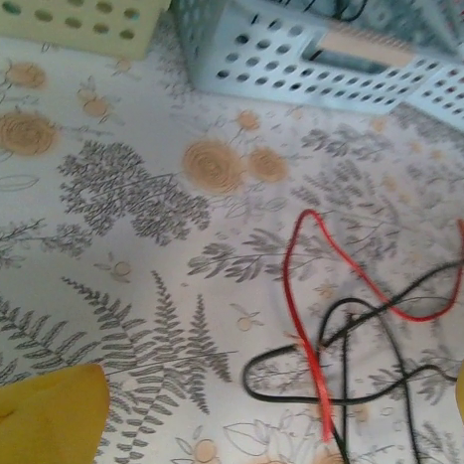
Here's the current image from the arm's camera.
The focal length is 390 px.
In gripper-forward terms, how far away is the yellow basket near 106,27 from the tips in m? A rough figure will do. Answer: approximately 0.19 m
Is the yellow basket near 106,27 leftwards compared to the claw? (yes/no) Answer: yes
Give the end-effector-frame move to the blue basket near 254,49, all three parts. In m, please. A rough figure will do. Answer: left by 0.01 m, up by 0.07 m, forward by 0.20 m
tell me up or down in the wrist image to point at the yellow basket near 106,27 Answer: up
